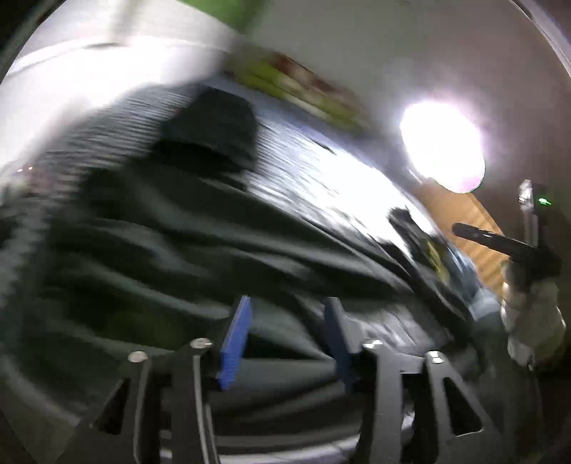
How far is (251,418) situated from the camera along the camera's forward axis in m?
0.141

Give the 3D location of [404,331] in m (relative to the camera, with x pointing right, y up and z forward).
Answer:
(0.191, -0.145, 0.297)

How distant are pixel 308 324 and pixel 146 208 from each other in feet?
0.782

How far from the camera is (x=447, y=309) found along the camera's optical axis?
1.241 feet

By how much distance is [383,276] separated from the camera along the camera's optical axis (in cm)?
35.7

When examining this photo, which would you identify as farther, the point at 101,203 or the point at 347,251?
the point at 347,251

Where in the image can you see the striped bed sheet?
[321,171]

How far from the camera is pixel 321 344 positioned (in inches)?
8.66

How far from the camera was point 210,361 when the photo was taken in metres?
0.068

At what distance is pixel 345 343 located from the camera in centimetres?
7.9

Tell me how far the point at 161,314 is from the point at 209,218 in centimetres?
13.8

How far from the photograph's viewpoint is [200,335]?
0.173 metres

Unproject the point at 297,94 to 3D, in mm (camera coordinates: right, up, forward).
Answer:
(80, 1084, 1360)

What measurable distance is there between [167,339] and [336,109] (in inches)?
69.89

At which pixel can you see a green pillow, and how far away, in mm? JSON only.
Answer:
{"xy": [303, 89], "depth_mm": 1343}

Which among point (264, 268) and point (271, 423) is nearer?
point (271, 423)

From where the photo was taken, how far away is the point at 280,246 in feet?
0.958

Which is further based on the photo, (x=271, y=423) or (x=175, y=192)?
(x=175, y=192)

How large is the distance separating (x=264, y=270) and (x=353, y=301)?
0.135 metres
